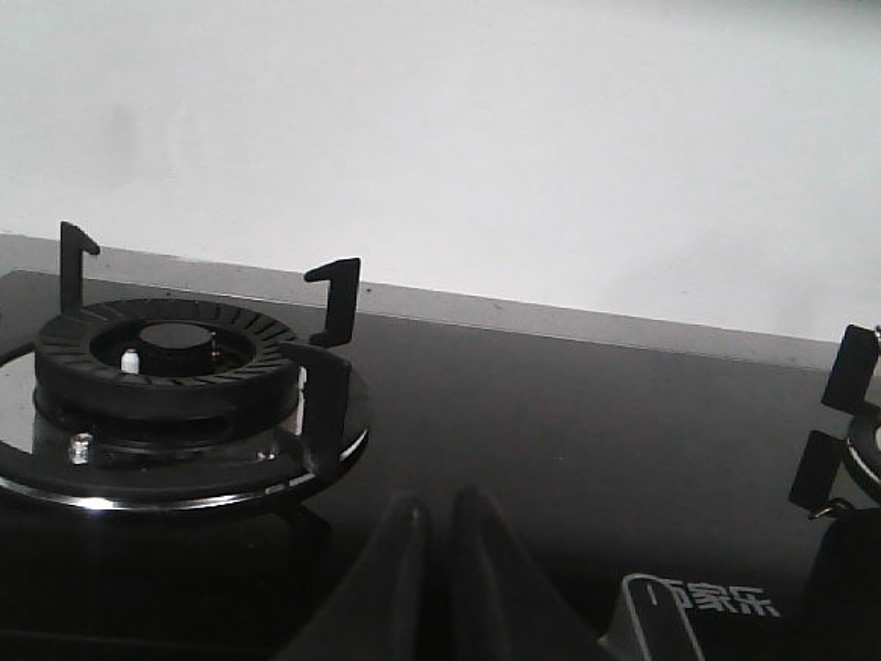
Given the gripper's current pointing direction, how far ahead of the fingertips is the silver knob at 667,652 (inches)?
Around 1.8 inches.
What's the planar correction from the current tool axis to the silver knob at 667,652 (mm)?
Right: 55 millimeters, down: 64 millimeters.
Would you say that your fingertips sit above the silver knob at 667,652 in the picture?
Yes.
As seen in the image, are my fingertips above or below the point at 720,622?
Above.
